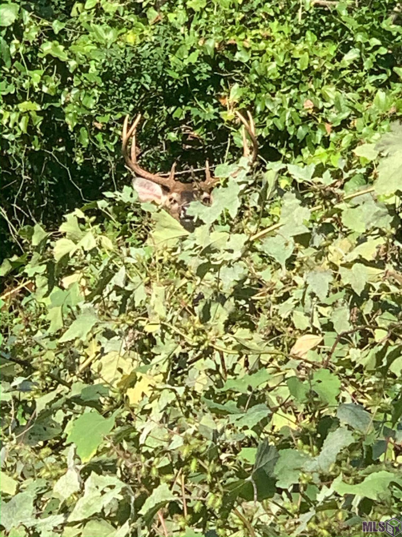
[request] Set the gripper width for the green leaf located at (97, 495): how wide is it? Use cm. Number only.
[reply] 15
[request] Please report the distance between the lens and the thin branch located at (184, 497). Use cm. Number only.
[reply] 270
